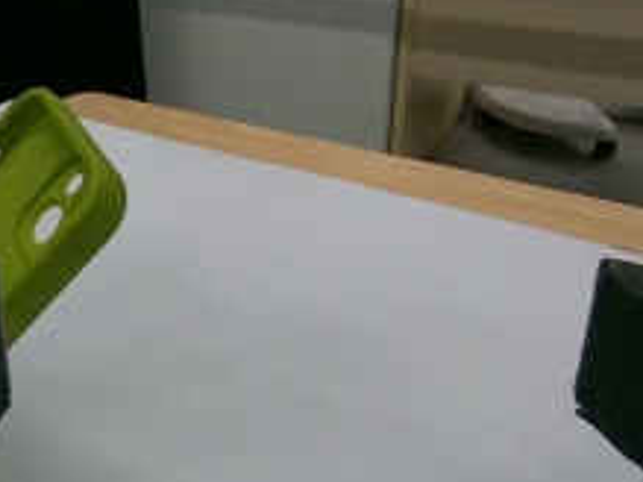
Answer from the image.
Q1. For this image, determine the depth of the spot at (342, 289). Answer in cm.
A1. Roughly 37.0cm.

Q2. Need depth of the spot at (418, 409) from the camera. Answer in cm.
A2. Roughly 29.7cm.

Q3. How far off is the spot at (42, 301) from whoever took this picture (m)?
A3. Roughly 0.166m.

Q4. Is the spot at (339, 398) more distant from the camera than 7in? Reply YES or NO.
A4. YES.

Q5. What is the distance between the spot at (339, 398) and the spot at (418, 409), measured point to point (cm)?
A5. Roughly 3.6cm.

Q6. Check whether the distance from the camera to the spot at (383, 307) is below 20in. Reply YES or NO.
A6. YES.

